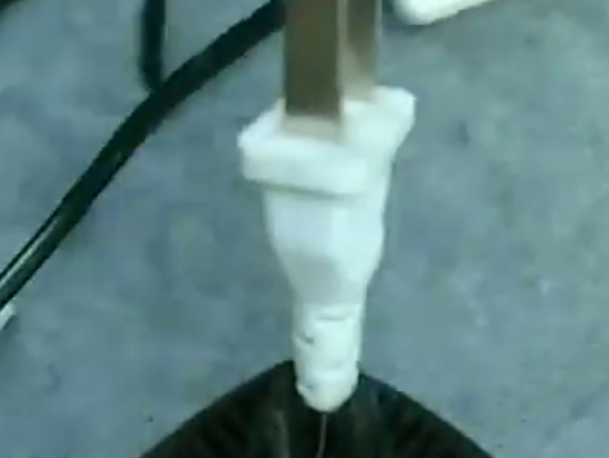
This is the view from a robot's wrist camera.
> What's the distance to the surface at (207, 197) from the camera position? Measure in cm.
19.5cm.
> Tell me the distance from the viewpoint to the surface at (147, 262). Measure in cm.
20.6cm.
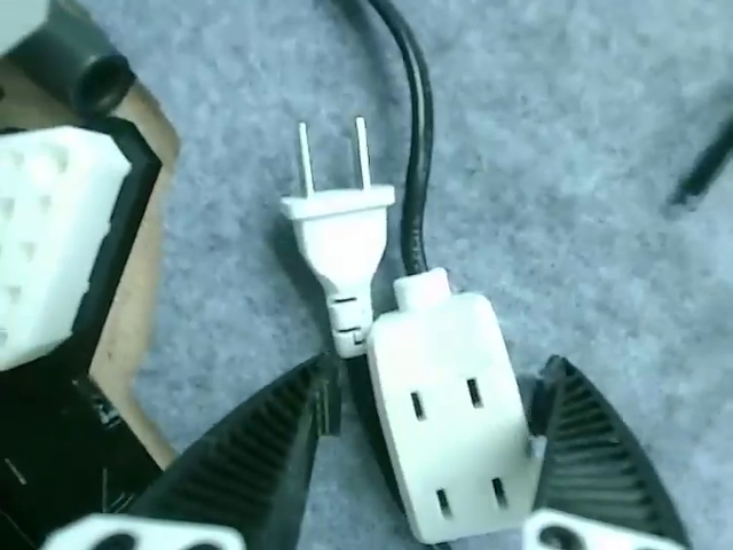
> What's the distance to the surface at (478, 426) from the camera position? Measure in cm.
11.3cm.
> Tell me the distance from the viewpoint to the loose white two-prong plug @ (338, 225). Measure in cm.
11.3cm.
